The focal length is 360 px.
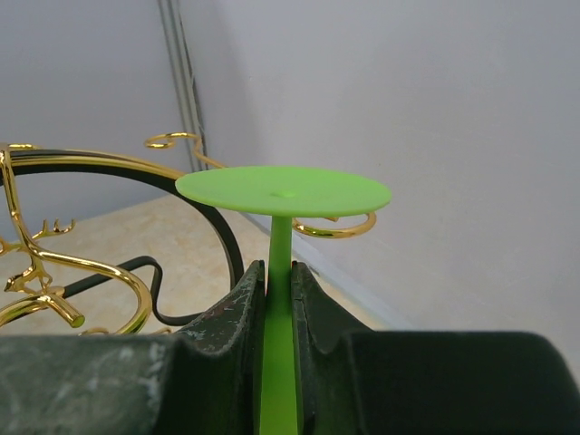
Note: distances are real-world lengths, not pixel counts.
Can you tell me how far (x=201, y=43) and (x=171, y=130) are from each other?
8.56 inches

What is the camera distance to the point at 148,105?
0.774m

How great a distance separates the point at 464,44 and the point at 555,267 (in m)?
0.193

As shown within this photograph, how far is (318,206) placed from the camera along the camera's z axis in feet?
0.379

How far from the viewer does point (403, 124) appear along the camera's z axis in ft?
1.187

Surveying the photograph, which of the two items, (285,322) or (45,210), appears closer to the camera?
(285,322)

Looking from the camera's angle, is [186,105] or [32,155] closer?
[32,155]

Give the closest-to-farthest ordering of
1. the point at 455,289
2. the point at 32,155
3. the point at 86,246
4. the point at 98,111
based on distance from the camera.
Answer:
the point at 32,155 → the point at 455,289 → the point at 86,246 → the point at 98,111

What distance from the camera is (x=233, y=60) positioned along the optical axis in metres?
0.614

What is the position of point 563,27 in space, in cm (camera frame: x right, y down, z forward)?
(17.8, -12.6, 22.9)

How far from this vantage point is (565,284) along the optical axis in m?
0.277

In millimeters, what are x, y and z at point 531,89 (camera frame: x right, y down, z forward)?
(176, -95, 255)

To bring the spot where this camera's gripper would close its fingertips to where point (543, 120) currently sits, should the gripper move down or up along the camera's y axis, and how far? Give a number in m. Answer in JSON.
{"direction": "up", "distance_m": 0.093}

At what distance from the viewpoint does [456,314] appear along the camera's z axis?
0.378 meters

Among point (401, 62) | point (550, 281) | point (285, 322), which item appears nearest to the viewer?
point (285, 322)

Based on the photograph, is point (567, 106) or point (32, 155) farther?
point (567, 106)

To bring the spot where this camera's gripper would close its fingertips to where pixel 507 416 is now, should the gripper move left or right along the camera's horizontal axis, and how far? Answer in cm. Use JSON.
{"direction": "right", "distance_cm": 2.2}

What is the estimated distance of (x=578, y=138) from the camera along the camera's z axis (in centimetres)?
24.0

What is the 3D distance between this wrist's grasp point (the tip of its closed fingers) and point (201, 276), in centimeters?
42.2

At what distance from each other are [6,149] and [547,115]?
0.336 metres

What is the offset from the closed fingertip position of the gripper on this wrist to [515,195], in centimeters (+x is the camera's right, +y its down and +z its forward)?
(18.9, -4.1, 14.0)

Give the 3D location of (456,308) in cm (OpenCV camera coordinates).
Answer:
(17.8, 9.4, 37.6)

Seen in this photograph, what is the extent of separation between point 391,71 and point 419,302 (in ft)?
0.857

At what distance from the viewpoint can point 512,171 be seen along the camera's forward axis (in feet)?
0.935

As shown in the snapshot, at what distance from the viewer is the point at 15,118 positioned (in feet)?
2.155

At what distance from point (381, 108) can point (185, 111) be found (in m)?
0.556

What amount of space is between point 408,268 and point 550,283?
6.02 inches
